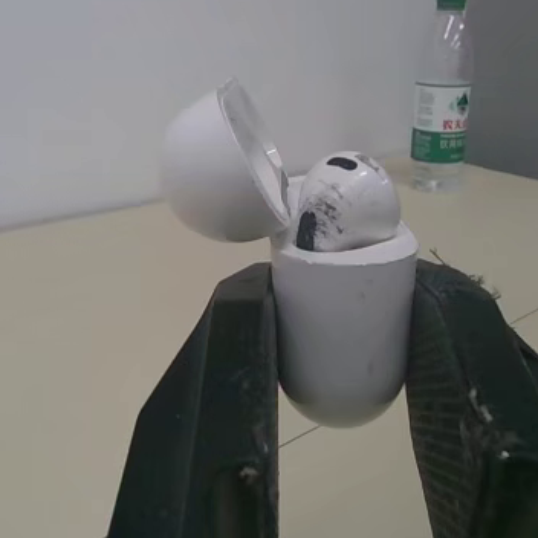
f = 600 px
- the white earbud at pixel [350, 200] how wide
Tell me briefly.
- 1.3 cm or so.
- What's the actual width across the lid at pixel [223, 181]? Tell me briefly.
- 1.6 cm or so.
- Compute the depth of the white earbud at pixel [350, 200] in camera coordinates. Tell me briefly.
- Approximately 7.8 cm.
